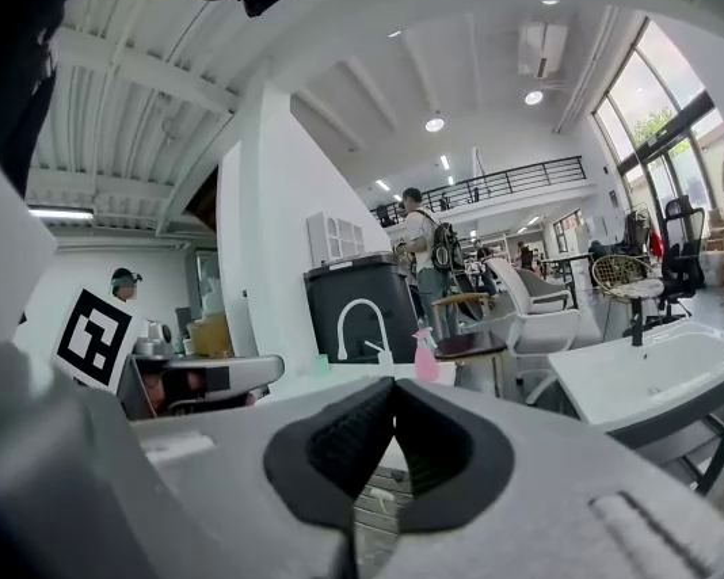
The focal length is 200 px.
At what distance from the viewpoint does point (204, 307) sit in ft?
7.090

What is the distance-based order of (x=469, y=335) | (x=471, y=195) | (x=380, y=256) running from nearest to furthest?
(x=380, y=256)
(x=469, y=335)
(x=471, y=195)

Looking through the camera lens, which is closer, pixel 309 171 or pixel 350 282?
pixel 350 282

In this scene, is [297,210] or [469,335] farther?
[297,210]

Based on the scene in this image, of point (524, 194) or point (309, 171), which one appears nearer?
point (309, 171)

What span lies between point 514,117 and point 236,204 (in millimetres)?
7118

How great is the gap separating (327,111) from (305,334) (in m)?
5.637

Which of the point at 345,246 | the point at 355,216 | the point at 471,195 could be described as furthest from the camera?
the point at 471,195

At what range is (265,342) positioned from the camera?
103.1cm

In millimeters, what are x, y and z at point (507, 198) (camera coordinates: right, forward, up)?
(3865, 4356, 2443)

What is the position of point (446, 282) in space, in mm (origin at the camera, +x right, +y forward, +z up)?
(681, 1557, 52)

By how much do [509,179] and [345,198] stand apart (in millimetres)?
4696

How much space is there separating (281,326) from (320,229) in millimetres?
1768

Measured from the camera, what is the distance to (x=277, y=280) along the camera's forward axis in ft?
3.290

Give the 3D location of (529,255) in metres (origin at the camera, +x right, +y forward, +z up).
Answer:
(4.176, 4.088, 0.825)

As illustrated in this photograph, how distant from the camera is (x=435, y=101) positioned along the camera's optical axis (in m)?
3.865

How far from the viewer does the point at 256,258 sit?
0.983 metres

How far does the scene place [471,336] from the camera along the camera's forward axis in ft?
4.032

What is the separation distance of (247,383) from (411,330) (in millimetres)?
1066

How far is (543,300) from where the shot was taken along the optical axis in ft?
3.615

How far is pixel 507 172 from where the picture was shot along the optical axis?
14.261ft

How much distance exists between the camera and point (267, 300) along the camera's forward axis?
38.32 inches

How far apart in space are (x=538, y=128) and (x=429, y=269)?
21.272 feet
